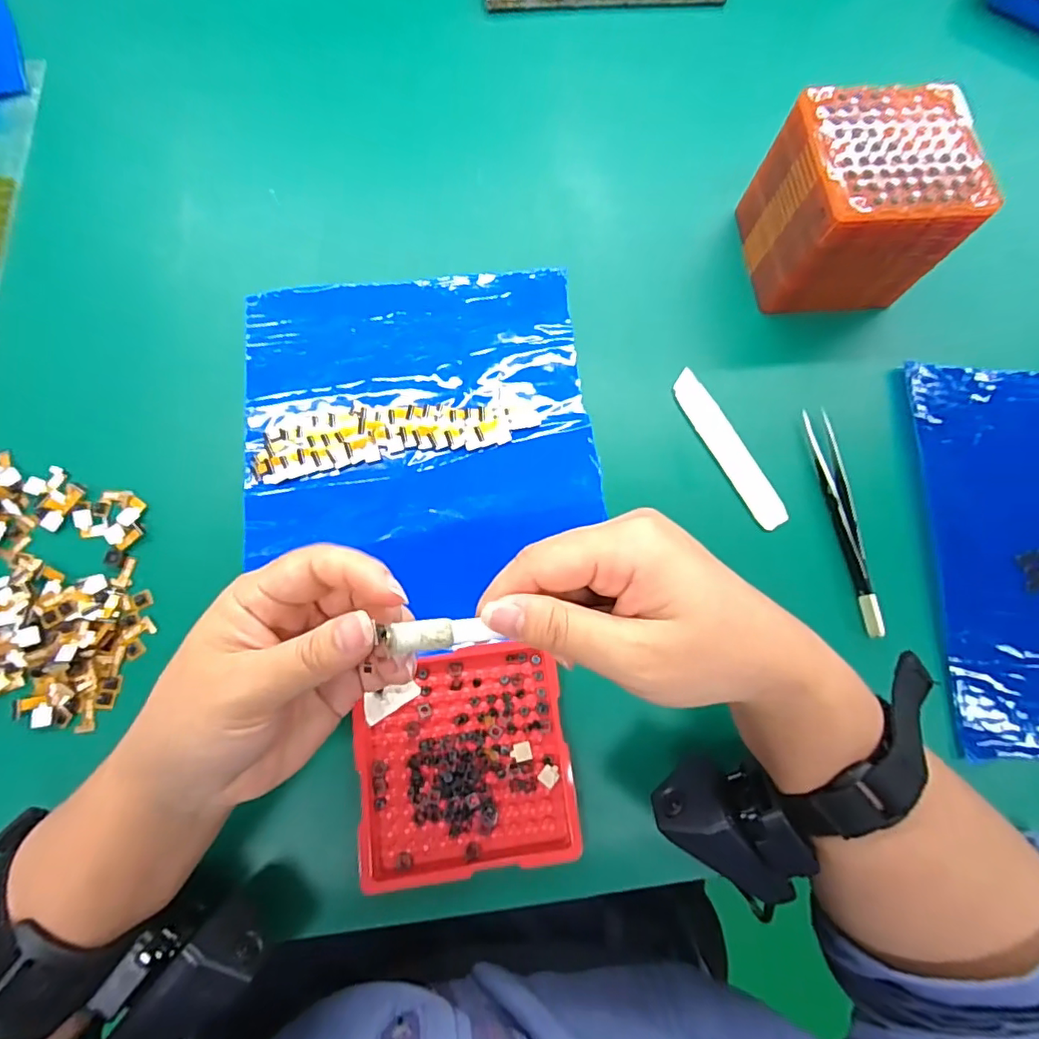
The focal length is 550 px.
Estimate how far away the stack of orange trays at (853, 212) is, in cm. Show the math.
Opposite edges: (738, 202), (1003, 200)
True size parallel to the image plane: about 15.4 cm
Size in pixels = sqrt((1003 - 738)^2 + (202 - 200)^2) = 265 px
Distance = focal length * true size / size in pixels = 550 * 15.4 / 265 = 32.0 cm
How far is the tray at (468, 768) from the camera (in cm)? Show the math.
Opposite edges: (428, 656), (463, 880)
True size parallel to the image plane: about 11.0 cm
Size in pixels = sqrt((463 - 428)^2 + (880 - 656)^2) = 227 px
Distance = focal length * true size / size in pixels = 550 * 11.0 / 227 = 26.7 cm
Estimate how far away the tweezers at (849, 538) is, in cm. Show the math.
Opposite edges: (808, 413), (876, 639)
True size parallel to the image plane: about 13.1 cm
Size in pixels = sqrt((876 - 808)^2 + (639 - 413)^2) = 236 px
Distance = focal length * true size / size in pixels = 550 * 13.1 / 236 = 30.5 cm
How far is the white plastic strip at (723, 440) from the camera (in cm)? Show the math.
Opposite edges: (679, 375), (780, 526)
True size parallel to the image plane: about 10.5 cm
Size in pixels = sqrt((780 - 679)^2 + (526 - 375)^2) = 182 px
Distance = focal length * true size / size in pixels = 550 * 10.5 / 182 = 31.7 cm
